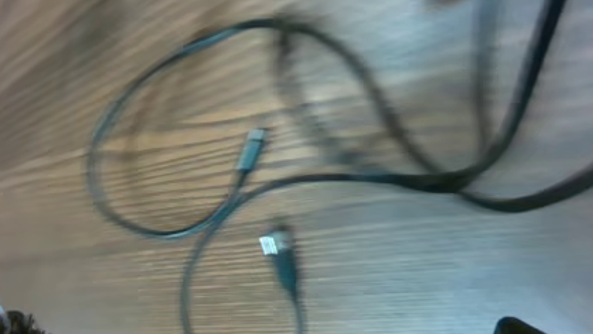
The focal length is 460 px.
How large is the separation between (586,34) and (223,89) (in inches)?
7.49

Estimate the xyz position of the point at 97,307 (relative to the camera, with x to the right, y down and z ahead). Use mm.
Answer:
(-158, 112, 350)

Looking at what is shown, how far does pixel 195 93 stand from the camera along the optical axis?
28.7cm

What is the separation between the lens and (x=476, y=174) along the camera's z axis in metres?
0.246

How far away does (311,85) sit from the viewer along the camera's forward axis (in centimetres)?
26.3

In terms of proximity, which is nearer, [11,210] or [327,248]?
[327,248]

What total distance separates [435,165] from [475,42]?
65 mm

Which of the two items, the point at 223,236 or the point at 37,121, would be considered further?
the point at 37,121

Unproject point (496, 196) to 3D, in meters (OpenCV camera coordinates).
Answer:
(0.104, 0.016, 0.245)

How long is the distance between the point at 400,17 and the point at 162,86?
0.152m

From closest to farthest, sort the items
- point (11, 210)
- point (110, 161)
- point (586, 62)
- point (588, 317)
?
point (586, 62) → point (588, 317) → point (110, 161) → point (11, 210)

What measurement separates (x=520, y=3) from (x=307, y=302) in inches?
8.02

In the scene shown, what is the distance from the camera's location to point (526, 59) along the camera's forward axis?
0.229 m

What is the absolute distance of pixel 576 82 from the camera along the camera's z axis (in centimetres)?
22.5

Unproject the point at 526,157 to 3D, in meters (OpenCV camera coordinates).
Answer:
(0.116, -0.005, 0.238)

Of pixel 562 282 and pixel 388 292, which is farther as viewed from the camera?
pixel 388 292

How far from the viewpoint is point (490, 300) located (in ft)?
0.841

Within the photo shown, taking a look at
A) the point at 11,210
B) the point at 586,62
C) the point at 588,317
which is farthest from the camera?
the point at 11,210

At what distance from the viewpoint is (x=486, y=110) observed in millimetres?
239

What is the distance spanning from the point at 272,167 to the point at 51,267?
215mm

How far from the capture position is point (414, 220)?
0.261 meters

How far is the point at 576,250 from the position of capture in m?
0.239

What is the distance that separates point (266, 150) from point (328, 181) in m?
0.042
